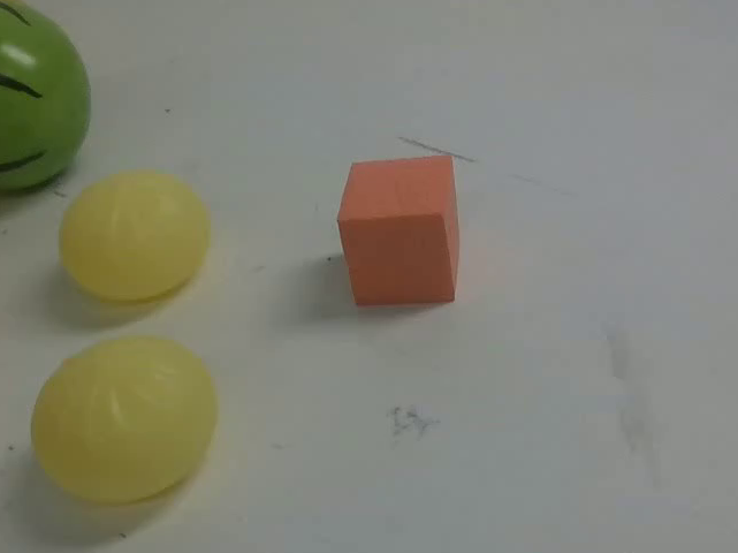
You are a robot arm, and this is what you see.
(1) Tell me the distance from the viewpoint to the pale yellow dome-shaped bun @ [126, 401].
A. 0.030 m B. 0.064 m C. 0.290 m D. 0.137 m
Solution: C. 0.290 m
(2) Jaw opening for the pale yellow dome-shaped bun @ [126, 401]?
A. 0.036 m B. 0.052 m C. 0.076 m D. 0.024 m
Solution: B. 0.052 m
